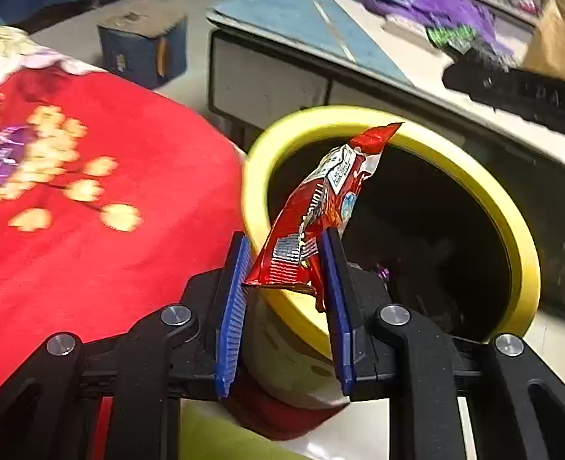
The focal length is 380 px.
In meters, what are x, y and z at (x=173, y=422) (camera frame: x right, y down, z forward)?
(-0.018, 0.033, 0.057)

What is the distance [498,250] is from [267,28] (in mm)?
613

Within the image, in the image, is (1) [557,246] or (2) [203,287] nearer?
(2) [203,287]

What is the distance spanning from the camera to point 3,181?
0.173 m

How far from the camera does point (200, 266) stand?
0.626 feet

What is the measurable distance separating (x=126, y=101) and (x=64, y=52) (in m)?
1.524

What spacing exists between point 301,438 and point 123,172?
0.571 metres

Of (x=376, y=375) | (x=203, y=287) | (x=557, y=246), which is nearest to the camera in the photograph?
(x=376, y=375)

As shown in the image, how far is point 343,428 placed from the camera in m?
0.610

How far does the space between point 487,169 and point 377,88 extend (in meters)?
0.264

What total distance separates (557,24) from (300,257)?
0.806 meters

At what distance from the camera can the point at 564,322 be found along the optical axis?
80.3 cm

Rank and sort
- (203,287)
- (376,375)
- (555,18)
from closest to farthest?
(376,375)
(203,287)
(555,18)

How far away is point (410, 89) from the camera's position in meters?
0.617

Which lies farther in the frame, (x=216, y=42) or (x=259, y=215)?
(x=216, y=42)

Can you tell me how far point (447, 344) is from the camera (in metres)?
0.072

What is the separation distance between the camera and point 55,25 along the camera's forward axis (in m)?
1.466

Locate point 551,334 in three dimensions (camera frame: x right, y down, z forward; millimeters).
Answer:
(685, 311, 781)

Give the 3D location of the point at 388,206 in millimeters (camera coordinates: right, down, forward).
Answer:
(121, -24, 423)

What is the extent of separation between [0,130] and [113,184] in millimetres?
104

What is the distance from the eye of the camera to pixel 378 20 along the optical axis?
31.94 inches

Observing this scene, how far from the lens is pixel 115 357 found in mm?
73

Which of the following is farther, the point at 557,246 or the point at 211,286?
the point at 557,246
